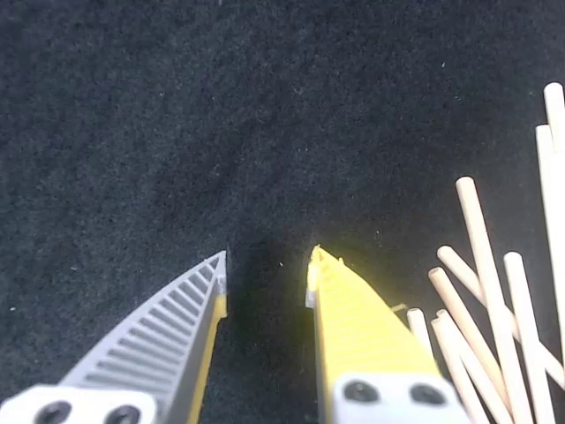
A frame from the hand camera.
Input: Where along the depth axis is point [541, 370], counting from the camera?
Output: 14.3 cm
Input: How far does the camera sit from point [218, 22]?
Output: 13.9 cm
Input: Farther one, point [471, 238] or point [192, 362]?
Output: point [471, 238]
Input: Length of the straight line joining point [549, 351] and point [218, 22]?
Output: 16.7 cm
